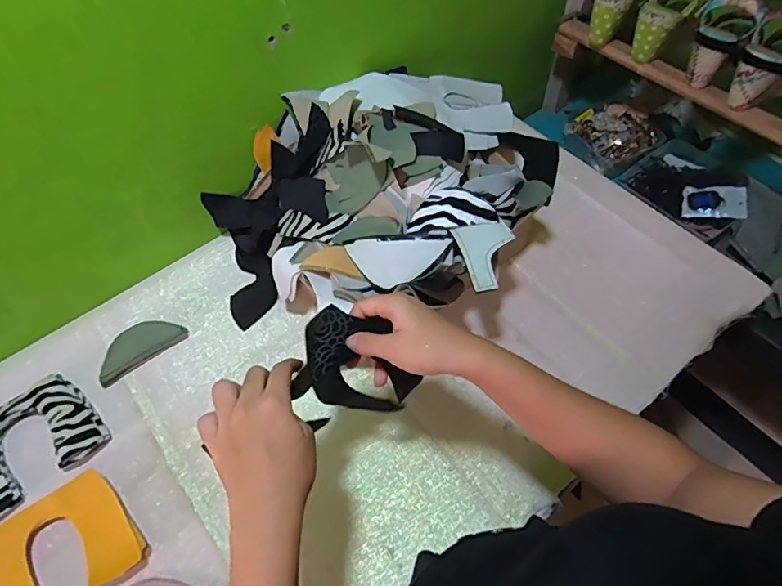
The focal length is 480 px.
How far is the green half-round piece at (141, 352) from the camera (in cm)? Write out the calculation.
Opposite edges: (99, 383), (187, 328)
Physical size ≈ 14.2 cm
Apparent size = √((187 − 99)² + (383 − 328)²) = 104 px
Depth = focal length × physical size / apparent size = 480 × 14.2 / 104 = 65.5 cm
